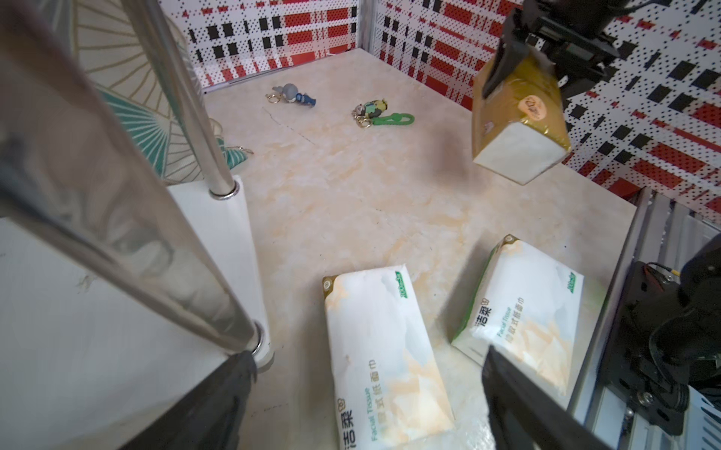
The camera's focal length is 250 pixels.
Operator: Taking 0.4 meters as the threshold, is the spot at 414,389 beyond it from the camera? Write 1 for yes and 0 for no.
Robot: 0
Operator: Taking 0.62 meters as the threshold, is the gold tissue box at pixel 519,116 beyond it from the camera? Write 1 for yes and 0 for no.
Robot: 0
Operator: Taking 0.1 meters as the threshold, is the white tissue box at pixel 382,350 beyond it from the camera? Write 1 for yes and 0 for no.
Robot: 1
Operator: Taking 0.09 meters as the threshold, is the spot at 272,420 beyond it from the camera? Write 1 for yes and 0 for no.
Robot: 1
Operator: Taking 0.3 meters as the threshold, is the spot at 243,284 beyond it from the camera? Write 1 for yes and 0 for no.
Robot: 0
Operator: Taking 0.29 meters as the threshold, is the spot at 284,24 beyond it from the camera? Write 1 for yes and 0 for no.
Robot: 1
